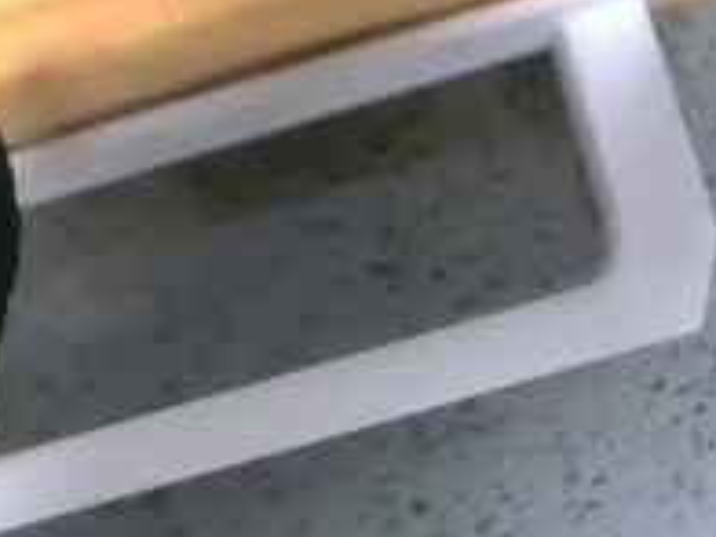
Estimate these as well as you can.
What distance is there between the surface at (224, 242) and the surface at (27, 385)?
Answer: 0.048 m
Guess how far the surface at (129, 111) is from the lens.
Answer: 0.181 m
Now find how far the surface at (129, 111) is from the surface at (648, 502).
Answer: 0.120 m
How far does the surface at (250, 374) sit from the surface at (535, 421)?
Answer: 0.055 m
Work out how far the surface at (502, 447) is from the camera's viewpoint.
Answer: 0.226 m
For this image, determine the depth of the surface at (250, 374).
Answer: 0.230 m
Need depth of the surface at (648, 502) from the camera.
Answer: 0.223 m
